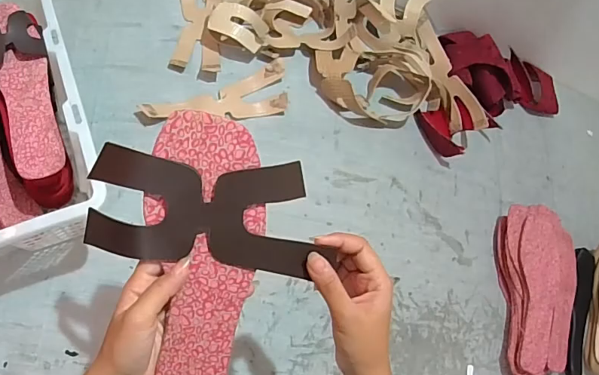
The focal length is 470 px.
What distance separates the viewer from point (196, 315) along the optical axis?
1.080 feet

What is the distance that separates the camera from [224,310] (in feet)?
1.10

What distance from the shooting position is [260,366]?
570mm

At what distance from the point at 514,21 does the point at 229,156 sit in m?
0.75

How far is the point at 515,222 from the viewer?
0.70 m

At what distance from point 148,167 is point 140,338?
11.8 centimetres

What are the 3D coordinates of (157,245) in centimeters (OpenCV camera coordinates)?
(-10.1, 4.1, 31.8)

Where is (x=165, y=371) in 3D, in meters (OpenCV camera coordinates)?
(-0.100, 0.141, 0.325)

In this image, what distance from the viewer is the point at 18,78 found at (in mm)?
452

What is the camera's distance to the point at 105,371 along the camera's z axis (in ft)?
0.94

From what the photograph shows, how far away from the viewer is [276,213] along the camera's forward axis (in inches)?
25.54

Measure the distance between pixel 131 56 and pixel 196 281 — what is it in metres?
0.48

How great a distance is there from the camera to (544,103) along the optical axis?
84.6cm

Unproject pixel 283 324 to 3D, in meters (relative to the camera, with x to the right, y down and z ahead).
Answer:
(-0.019, 0.181, 0.602)

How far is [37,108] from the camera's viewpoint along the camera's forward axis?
0.46 meters
